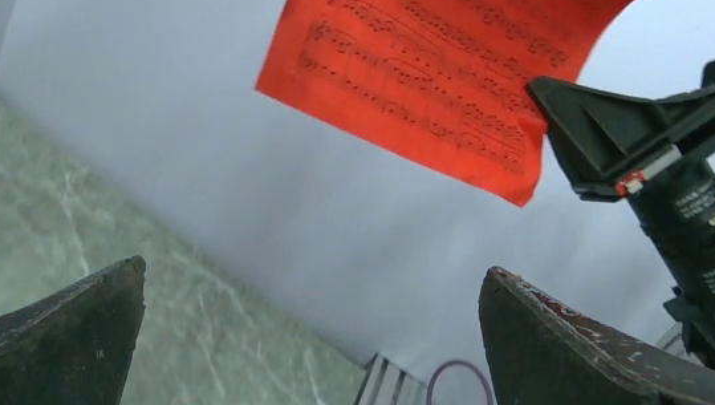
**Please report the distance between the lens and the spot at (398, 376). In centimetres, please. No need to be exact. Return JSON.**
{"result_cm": 81}

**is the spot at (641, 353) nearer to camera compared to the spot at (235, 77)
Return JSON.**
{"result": true}

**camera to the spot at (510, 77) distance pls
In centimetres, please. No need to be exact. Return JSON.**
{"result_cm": 38}

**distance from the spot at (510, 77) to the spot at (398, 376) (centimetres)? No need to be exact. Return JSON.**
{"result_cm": 54}

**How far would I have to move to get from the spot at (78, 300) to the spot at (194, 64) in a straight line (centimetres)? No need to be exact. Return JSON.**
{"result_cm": 70}

